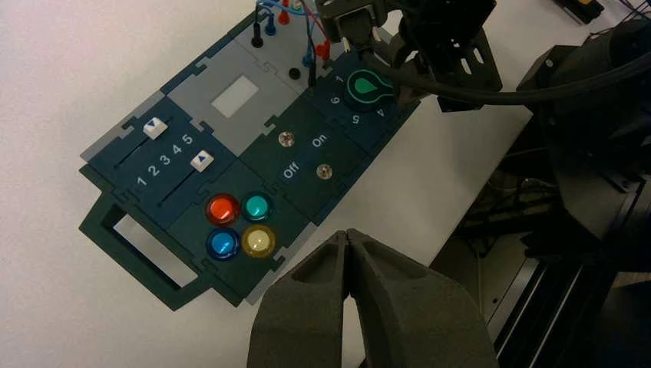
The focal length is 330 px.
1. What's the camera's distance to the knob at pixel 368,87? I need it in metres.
0.367 metres
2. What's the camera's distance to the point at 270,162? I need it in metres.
0.348 metres
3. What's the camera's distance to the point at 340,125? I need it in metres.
0.373 metres
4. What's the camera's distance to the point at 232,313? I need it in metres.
0.387 metres
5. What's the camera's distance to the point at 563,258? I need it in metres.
0.433 metres
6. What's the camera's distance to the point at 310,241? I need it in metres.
0.422 metres
